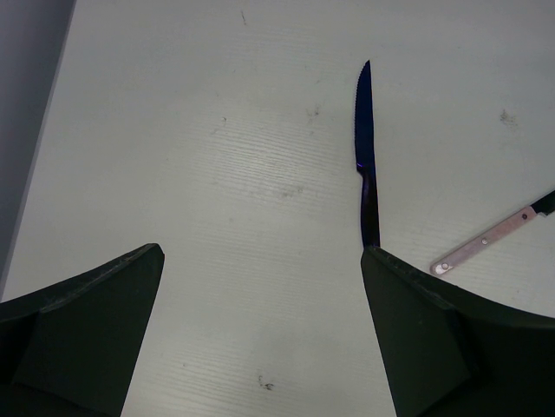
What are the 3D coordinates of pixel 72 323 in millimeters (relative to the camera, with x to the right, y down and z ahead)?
(-50, 27, 84)

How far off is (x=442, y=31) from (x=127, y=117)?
34.5 cm

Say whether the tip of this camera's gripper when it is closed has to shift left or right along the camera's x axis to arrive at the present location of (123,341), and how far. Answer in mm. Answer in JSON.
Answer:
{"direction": "left", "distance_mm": 45}

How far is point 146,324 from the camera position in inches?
5.25

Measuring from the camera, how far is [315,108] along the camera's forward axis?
0.349m

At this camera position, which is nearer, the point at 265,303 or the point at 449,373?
the point at 449,373

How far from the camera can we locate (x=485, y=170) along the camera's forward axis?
33.3cm

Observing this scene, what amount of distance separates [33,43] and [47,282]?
26.6 cm

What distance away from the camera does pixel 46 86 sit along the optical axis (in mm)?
385

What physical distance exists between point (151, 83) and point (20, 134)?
160mm

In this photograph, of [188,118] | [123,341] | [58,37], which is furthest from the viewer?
[58,37]

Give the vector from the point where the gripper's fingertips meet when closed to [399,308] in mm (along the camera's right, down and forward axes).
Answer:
(45, 13, -42)

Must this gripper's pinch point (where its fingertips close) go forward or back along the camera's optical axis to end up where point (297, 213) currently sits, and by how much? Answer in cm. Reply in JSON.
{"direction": "forward", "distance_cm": 18.9}

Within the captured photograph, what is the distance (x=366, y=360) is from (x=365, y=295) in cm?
6.0

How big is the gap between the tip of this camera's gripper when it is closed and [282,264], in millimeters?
188

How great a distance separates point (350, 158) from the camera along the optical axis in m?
0.342

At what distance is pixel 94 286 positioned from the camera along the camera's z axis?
95 mm

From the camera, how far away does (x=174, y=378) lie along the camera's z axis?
32.8 centimetres

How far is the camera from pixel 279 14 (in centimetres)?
36.3

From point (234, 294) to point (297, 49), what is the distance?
0.262 metres

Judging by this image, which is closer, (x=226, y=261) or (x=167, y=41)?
(x=226, y=261)

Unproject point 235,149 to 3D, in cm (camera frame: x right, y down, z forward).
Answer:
(-3.9, -6.6, 34.9)

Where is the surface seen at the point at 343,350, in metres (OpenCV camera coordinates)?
(0.067, 0.130, 0.322)

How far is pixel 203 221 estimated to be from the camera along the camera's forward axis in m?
0.342

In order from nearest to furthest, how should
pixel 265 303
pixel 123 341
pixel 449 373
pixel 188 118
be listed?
pixel 449 373, pixel 123 341, pixel 265 303, pixel 188 118

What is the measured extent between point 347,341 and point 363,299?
0.043 metres

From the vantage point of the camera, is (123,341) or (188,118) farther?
(188,118)
